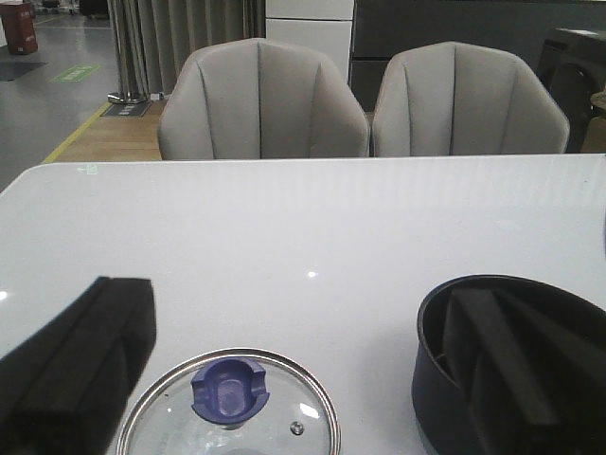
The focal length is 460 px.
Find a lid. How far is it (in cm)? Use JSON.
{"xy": [239, 400], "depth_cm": 34.7}
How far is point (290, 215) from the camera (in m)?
0.707
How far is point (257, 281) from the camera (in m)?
0.560
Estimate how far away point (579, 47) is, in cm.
201.0
